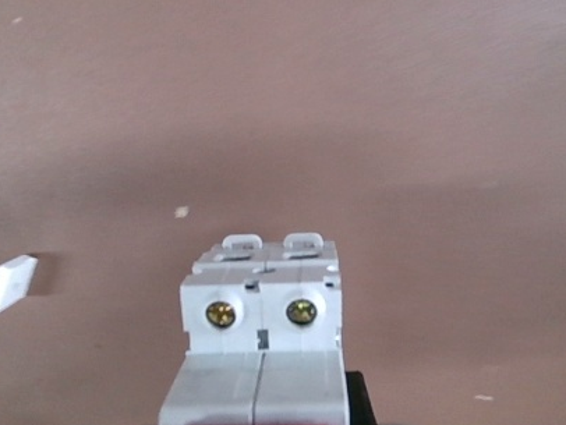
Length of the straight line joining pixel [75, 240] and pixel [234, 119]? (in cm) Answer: ~9 centimeters.
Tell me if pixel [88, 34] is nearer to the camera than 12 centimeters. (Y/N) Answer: N.
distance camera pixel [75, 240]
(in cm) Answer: ~24 centimeters.
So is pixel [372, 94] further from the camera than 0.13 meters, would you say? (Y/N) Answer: Y.
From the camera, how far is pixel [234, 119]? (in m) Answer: ~0.22 meters.
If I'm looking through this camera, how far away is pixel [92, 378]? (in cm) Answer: ~26 centimeters.
